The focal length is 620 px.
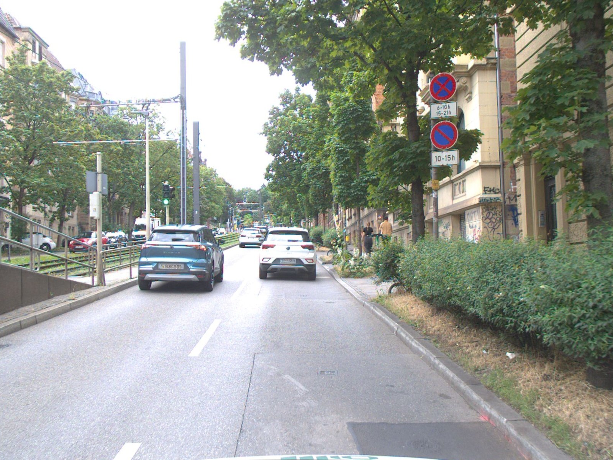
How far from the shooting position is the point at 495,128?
17121mm

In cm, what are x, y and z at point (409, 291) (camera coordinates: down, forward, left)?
(114, 1205, -200)

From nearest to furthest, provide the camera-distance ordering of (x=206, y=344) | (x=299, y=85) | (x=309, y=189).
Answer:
1. (x=206, y=344)
2. (x=299, y=85)
3. (x=309, y=189)

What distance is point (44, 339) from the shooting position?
8451mm

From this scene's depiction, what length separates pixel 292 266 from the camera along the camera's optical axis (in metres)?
18.1

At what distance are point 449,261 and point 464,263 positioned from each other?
15.9 inches

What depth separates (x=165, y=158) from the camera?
69673 millimetres

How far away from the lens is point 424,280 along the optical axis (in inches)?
333

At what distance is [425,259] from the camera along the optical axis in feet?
28.4

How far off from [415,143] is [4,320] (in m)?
7.11

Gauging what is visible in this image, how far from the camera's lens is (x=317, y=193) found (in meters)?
37.6

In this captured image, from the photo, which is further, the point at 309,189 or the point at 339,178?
the point at 309,189

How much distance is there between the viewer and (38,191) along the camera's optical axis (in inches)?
1803

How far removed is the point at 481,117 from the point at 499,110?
560mm

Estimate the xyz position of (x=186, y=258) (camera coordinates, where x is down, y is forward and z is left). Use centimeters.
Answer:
(60, 1388, 270)

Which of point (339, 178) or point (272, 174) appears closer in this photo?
point (339, 178)

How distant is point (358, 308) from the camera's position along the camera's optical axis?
1224cm

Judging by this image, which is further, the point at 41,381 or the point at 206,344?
the point at 206,344

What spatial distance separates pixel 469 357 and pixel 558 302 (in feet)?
6.96

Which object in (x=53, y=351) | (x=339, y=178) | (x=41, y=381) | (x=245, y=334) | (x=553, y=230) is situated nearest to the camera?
(x=41, y=381)

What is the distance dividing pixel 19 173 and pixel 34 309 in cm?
3798

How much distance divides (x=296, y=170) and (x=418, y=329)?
117 feet

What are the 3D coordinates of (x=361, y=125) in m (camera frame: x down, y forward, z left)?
(-3.33, 20.60, -1.84)
